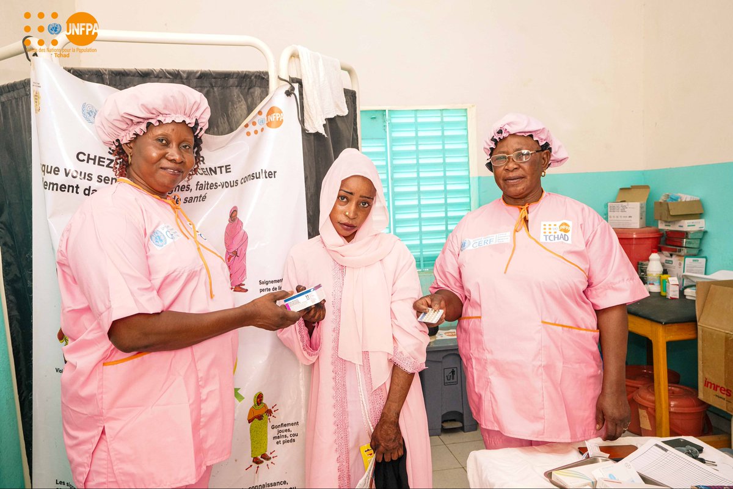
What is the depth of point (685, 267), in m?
3.074
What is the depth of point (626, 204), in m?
3.408
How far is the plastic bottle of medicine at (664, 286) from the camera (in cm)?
302.1
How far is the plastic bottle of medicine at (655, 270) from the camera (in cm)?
308.2
